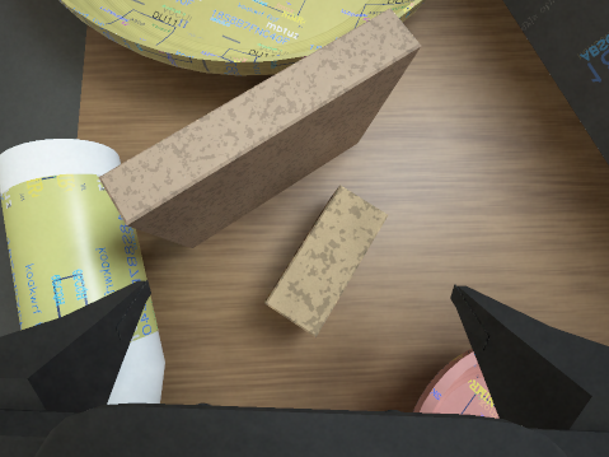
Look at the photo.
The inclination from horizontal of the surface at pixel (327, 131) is 90 degrees.
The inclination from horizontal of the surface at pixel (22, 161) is 6 degrees.
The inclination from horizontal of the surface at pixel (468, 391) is 1 degree.
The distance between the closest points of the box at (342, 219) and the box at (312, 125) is 1.7 centimeters.
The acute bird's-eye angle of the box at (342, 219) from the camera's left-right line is 58 degrees.
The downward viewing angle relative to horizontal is 80 degrees.
